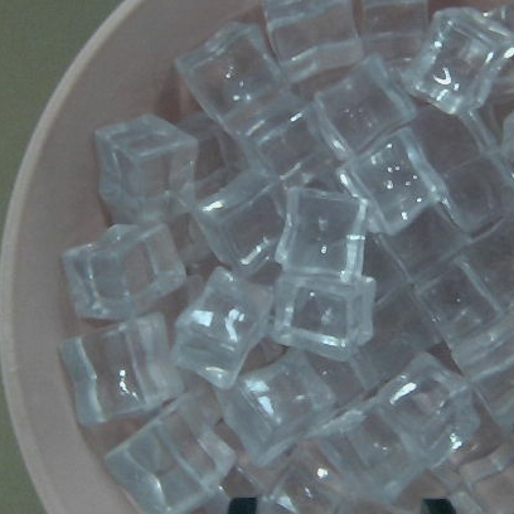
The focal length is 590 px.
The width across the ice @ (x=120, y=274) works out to 30 millimetres.
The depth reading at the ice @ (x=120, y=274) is 155 millimetres.
